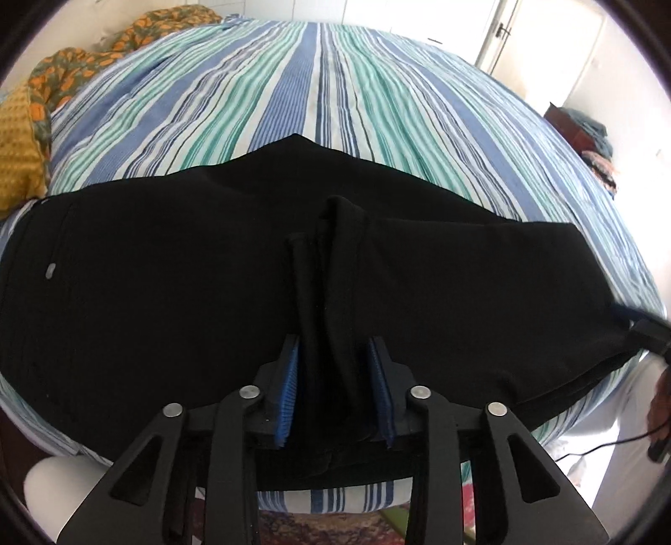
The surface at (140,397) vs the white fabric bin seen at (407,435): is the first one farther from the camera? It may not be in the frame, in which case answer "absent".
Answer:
absent
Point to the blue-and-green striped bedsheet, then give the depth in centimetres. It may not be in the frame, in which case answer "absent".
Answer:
(318,97), 31 centimeters
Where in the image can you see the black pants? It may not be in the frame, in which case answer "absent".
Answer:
(167,293)
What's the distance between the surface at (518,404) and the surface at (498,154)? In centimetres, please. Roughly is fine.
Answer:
37
